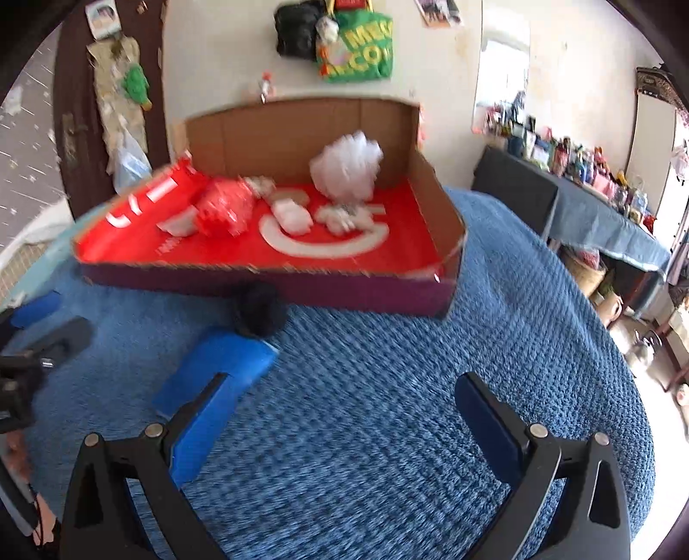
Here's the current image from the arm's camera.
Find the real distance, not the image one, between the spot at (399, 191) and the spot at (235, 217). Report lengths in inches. 8.6
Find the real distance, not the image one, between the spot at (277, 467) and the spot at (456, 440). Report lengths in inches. 3.6
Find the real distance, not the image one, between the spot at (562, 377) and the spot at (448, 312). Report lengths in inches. 4.1
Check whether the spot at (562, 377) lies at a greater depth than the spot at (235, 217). No
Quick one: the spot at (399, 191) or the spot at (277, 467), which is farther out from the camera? spot at (399, 191)
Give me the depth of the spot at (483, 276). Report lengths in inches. 8.8
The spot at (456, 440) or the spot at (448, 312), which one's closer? spot at (456, 440)
